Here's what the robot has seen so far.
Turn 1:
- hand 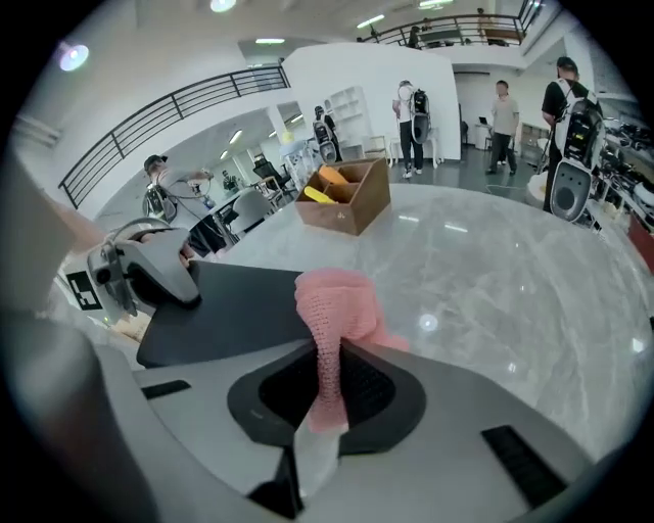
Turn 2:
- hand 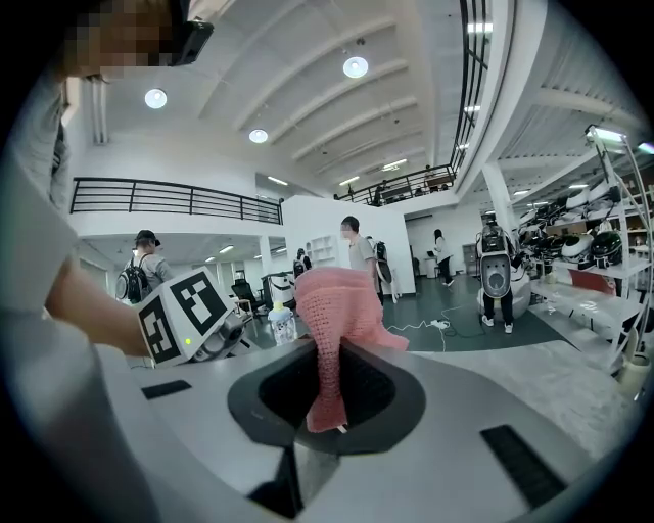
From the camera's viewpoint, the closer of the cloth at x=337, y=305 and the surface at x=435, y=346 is the cloth at x=337, y=305.
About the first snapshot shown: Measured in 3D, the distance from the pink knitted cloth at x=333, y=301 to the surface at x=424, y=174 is 122.4 inches.
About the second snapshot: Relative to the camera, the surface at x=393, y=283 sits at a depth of 134.0 inches.
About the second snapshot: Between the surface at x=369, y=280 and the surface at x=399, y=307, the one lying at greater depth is the surface at x=399, y=307.
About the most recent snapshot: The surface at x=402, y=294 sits 137.4 inches from the camera.
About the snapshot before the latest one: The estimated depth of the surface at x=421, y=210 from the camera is 12.0 inches.
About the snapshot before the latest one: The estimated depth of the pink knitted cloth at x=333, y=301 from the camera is 4.0 inches.
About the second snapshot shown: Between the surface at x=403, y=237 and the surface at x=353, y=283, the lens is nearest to the surface at x=353, y=283.
